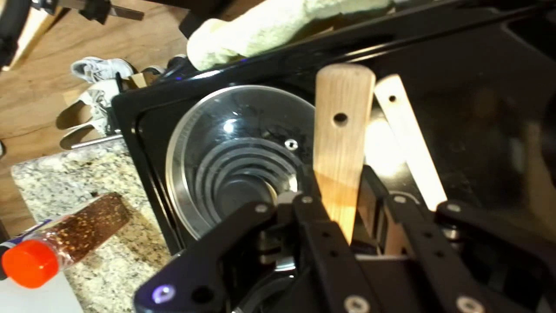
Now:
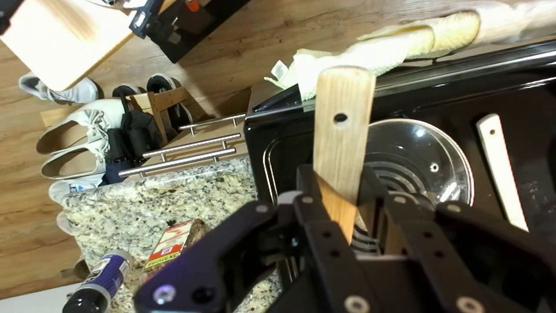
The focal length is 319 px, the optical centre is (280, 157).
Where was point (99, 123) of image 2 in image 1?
[100, 102]
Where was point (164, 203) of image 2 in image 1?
[85, 175]
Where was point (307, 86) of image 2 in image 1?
[197, 54]
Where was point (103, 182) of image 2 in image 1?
hidden
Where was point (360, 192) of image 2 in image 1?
on the gripper
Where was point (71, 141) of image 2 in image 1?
[86, 119]
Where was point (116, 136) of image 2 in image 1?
[113, 114]
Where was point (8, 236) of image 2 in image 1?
hidden
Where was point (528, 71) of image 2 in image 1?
[435, 16]
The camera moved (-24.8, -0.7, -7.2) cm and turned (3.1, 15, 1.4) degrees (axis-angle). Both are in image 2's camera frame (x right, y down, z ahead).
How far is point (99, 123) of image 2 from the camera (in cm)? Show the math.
Same point in image 1: (100, 102)
Lens distortion: small
Corrected for the turn = (100, 102) rotated by (-3.1, -15, -1.4) degrees = (-32, 116)
Disparity in x = -32 - 99 = -131 px
Pixels from centre = -32 - 280 = -312 px
Depth = (focal length * move right - pixels from centre * move ahead) / disparity = (319 * (-24.8) - (-312) * (-7.2)) / (-131) = (-7911.2 - 2246.4) / (-131) = -10157.6 / (-131) = 77.5 cm
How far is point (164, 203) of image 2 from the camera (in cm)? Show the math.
Same point in image 1: (85, 175)
Lens distortion: small
Corrected for the turn = (85, 175) rotated by (-3.1, -15, -1.4) degrees = (-56, 206)
Disparity in x = -56 - 164 = -220 px
Pixels from centre = -56 - 280 = -336 px
Depth = (focal length * move right - pixels from centre * move ahead) / disparity = (319 * (-24.8) - (-336) * (-7.2)) / (-220) = (-7911.2 - 2419.2) / (-220) = -10330.4 / (-220) = 47.0 cm
